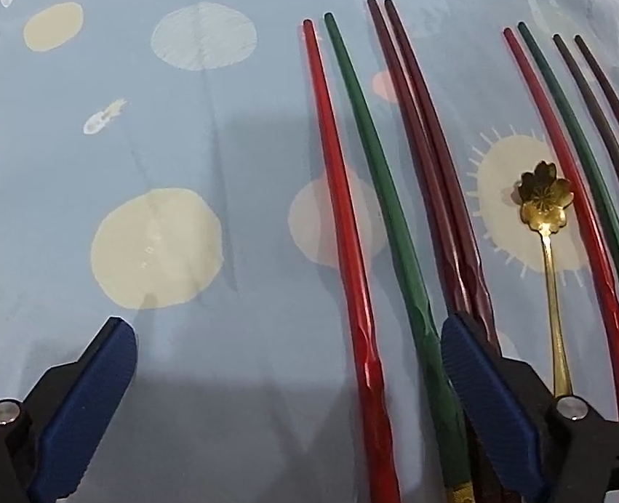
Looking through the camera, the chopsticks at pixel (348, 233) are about 15 centimeters away.
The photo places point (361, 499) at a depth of 12 centimeters.
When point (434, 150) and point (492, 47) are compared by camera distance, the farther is point (492, 47).
